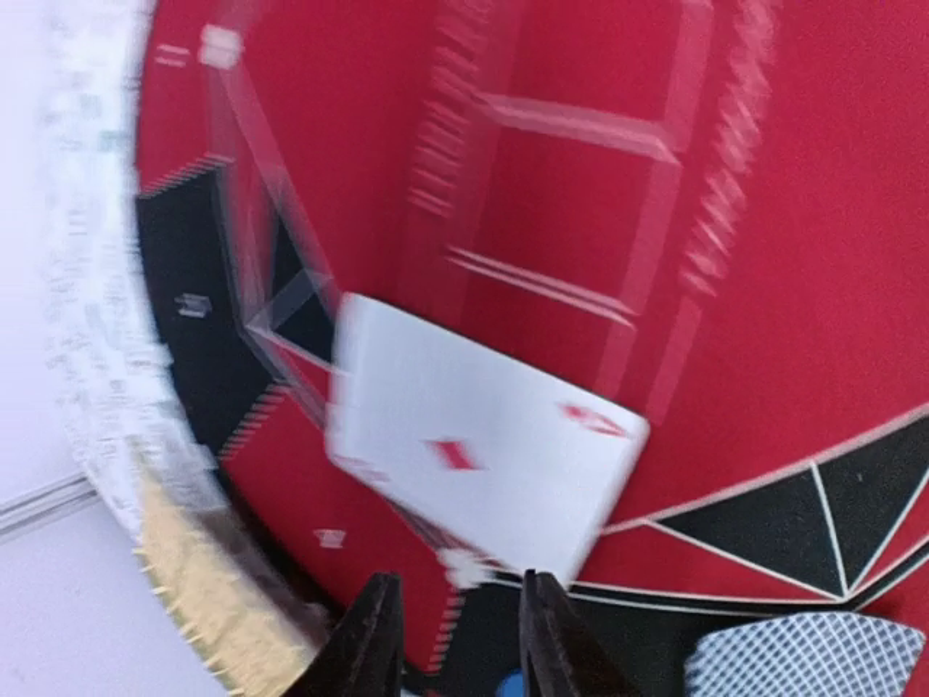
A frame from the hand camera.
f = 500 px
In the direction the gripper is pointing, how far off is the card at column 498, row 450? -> 4.0 cm
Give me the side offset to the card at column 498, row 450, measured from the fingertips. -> 1.0 cm right
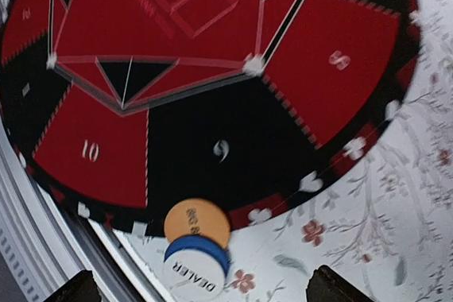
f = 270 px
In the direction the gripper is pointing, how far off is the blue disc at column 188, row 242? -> 7.8 cm
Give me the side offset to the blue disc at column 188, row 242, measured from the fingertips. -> 0.9 cm left
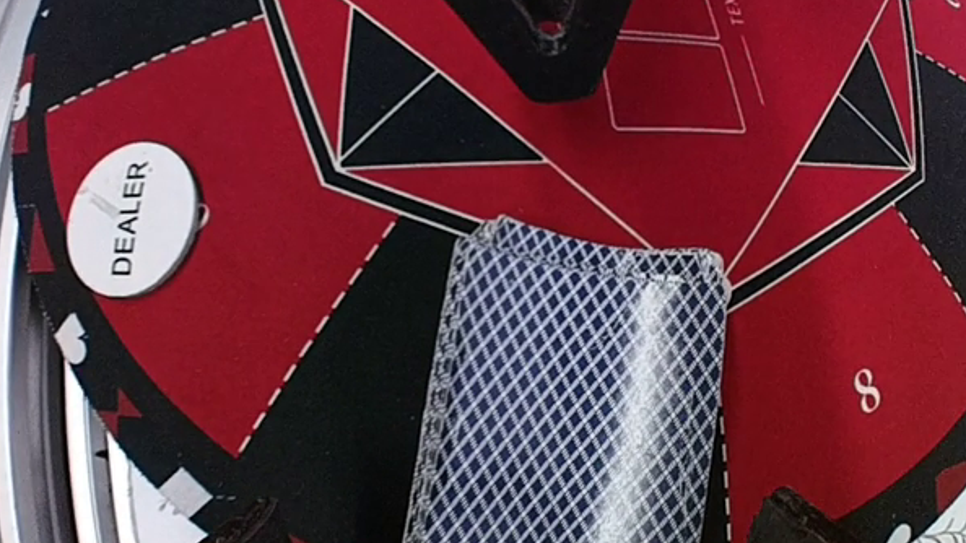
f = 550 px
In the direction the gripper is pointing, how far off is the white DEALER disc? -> 6.5 cm
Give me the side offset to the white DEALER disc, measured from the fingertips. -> 11.2 cm left
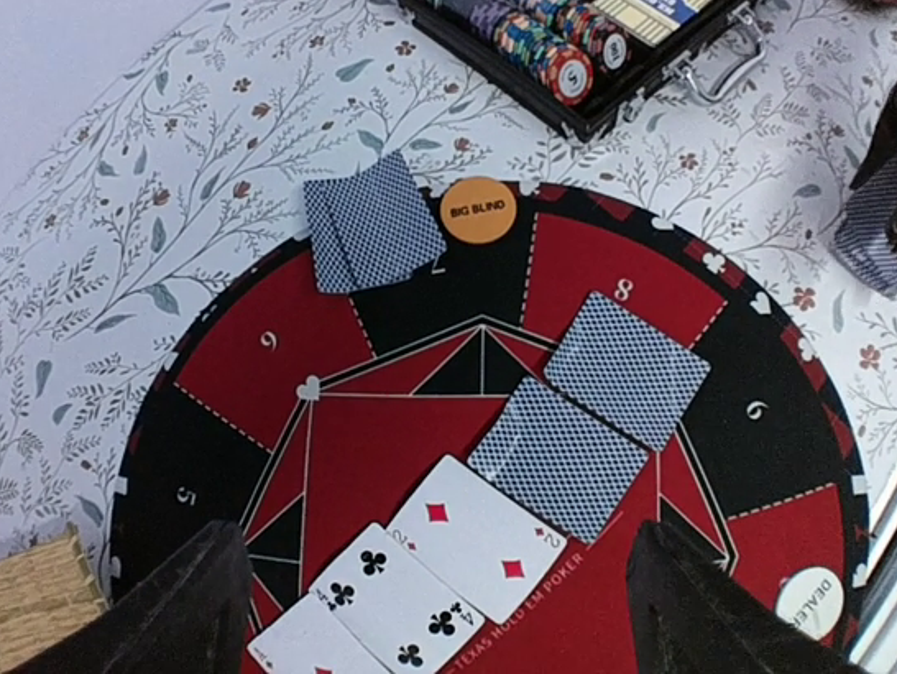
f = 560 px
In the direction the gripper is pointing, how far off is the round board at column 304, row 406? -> 19.6 cm
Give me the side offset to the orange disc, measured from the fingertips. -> 2.5 cm right
